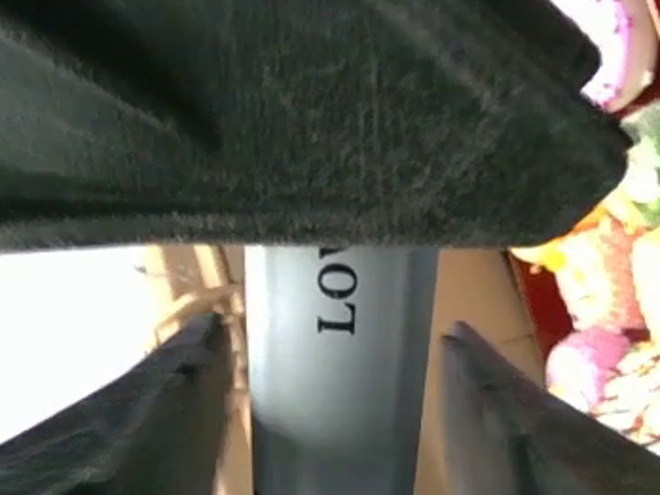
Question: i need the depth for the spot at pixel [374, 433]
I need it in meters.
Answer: 0.10 meters

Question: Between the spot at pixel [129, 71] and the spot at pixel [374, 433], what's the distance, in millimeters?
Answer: 54 millimeters

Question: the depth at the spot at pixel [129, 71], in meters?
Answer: 0.07 meters

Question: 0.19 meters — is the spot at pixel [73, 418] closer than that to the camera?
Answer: Yep

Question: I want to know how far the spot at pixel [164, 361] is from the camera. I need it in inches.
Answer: 5 inches

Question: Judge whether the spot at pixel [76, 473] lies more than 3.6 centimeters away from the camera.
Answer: Yep

